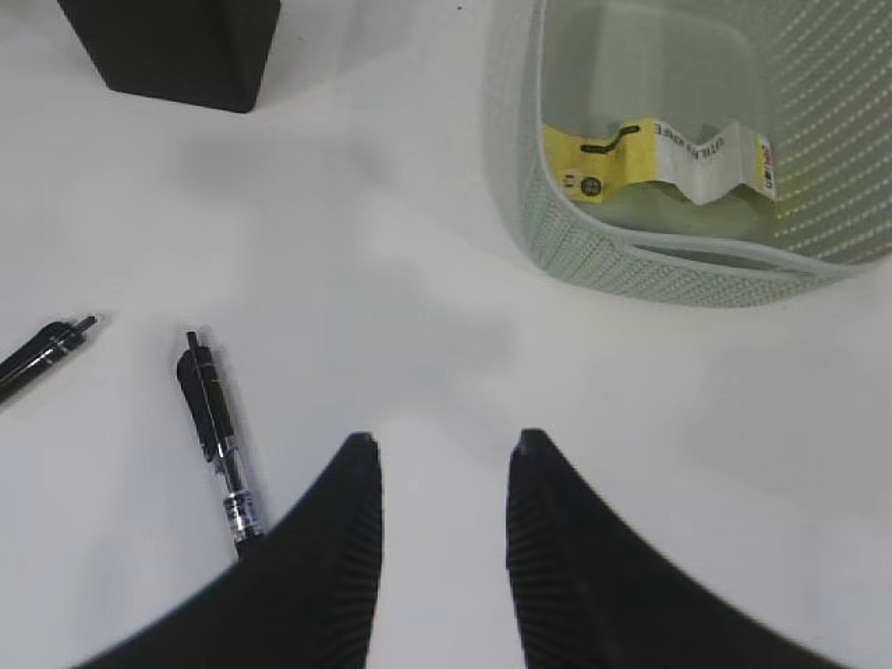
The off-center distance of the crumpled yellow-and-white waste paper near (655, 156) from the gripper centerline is 0.11 m right.
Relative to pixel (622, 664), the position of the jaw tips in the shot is higher.
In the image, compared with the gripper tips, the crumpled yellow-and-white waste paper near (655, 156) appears higher.
